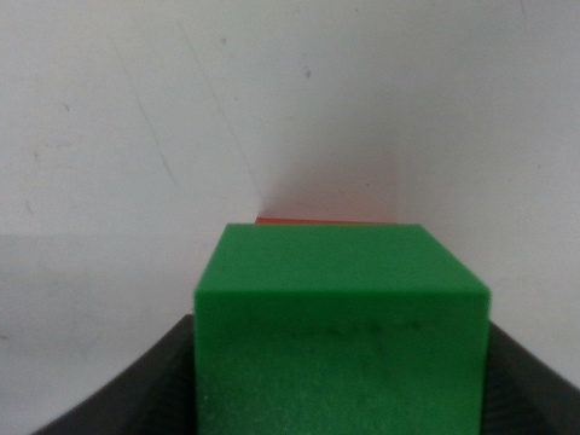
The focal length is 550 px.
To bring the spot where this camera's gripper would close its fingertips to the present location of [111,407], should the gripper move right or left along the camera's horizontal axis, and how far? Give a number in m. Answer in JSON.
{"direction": "left", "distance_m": 0.035}

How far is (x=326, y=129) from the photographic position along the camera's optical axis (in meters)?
0.18

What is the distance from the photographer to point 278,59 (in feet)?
0.58

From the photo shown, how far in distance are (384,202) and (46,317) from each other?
0.13 meters

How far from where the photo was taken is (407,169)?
0.18 metres

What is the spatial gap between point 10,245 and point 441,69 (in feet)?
0.52

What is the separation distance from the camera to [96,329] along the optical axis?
19.9 centimetres

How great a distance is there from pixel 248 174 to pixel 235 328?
97 millimetres

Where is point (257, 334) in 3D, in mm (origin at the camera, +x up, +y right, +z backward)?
(-20, -6, -95)

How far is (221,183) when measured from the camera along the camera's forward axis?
0.18m

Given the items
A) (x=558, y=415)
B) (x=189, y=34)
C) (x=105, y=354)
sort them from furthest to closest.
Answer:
(x=105, y=354)
(x=189, y=34)
(x=558, y=415)

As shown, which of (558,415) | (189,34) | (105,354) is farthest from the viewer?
(105,354)

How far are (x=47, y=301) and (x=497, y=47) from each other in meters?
0.18

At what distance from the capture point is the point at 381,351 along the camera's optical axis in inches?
3.75

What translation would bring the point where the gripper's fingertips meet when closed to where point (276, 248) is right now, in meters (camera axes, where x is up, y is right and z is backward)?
(0.024, -0.012, -0.002)

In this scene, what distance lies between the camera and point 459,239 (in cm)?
18.9

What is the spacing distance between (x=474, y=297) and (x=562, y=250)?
0.11 meters

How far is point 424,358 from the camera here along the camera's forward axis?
0.10 metres

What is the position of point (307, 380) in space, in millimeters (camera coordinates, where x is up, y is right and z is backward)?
(-28, 3, -96)

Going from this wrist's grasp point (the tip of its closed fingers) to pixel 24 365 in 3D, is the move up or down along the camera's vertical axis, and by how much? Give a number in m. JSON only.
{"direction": "down", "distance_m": 0.023}

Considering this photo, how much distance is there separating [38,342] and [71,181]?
0.203ft

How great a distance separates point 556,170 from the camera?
18.4cm

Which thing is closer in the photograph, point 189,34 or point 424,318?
point 424,318

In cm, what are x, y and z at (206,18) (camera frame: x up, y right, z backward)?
(6.3, -2.7, -17.4)

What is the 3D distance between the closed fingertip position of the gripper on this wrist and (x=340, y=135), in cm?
8.7

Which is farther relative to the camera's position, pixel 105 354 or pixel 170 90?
pixel 105 354
